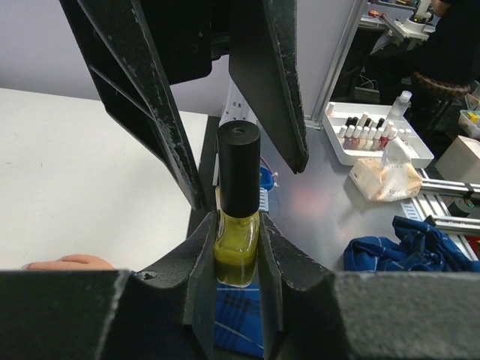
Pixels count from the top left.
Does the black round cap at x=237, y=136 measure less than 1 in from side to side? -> Yes.
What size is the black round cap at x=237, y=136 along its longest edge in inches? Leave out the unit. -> 1.5
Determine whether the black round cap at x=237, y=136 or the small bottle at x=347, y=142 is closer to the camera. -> black round cap
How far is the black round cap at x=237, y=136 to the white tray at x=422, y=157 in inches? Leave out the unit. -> 34.3
